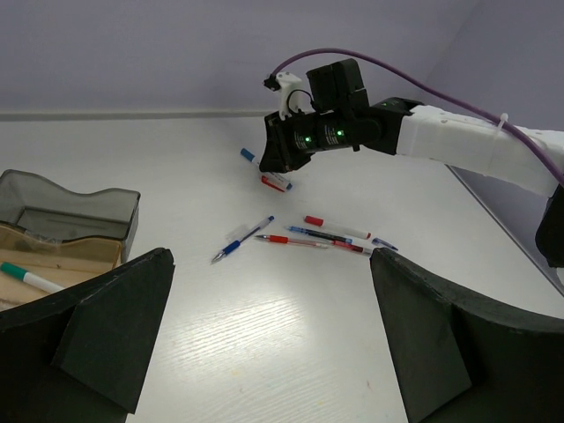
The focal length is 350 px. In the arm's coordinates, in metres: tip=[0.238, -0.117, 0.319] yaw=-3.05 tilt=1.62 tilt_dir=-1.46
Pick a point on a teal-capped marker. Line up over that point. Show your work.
Teal-capped marker: at (11, 269)
Where the gripper would land: (198, 415)
Offset right in the picture ≈ -0.241 m
Offset up in the picture ≈ 0.132 m
Picture right, in the arm's axes = (cos(yaw), sin(yaw)) = (cos(-3.05), sin(-3.05)) = (-0.996, -0.091)
Picture up, in the arm's axes = (-sin(yaw), cos(yaw)) = (0.091, -0.996)
Move = offset right × picture right + offset up × picture up = -0.241 × (-0.996, -0.091) + 0.132 × (0.091, -0.996) = (0.252, -0.110) m
Goal = tip + move = (0.238, -0.117) + (0.252, -0.110) = (0.490, -0.227) m
Distance to move = √(0.252² + (-0.110)²) = 0.275 m
Lined up before moving (within 0.02 m)? 0.275 ≥ 0.02, so no
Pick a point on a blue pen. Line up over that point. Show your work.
Blue pen: at (233, 246)
Where the gripper would land: (198, 415)
Offset right in the picture ≈ 0.014 m
Offset up in the picture ≈ 0.223 m
Picture right, in the arm's axes = (cos(yaw), sin(yaw)) = (cos(-3.05), sin(-3.05)) = (-0.996, -0.091)
Picture up, in the arm's axes = (-sin(yaw), cos(yaw)) = (0.091, -0.996)
Move = offset right × picture right + offset up × picture up = 0.014 × (-0.996, -0.091) + 0.223 × (0.091, -0.996) = (0.006, -0.223) m
Goal = tip + move = (0.238, -0.117) + (0.006, -0.223) = (0.244, -0.340) m
Distance to move = √(0.006² + (-0.223)²) = 0.223 m
Lined up before moving (within 0.02 m)? 0.223 ≥ 0.02, so no
